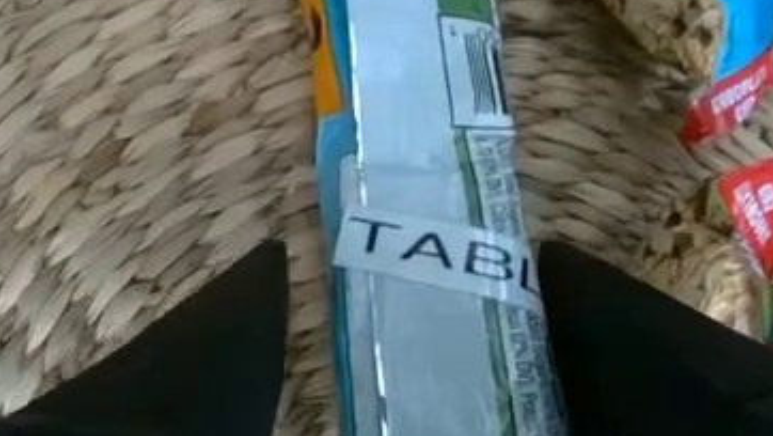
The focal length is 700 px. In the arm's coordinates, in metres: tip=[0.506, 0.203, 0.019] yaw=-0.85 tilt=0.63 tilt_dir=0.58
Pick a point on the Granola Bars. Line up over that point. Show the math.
Granola Bars: pixel (426, 276)
Where the gripper would land: (412, 265)
Error right in the picture ≈ -0.001 m
Error up in the picture ≈ -0.002 m
Picture right, in the arm's axes = (cos(yaw), sin(yaw)) = (cos(-0.85), sin(-0.85)) = (0.660, -0.751)
Picture up, in the arm's axes = (-sin(yaw), cos(yaw)) = (0.751, 0.660)
Move = error right * picture right + error up * picture up = -0.001 * (0.660, -0.751) + (-0.002) * (0.751, 0.660) = (-0.002, -0.001) m
Target = tip + move = (0.506, 0.203) + (-0.002, -0.001) = (0.504, 0.202) m
Distance to move = sqrt((-0.002)^2 + (-0.001)^2) = 0.002 m
Lined up already (within 0.02 m)? 0.002 < 0.02, so yes
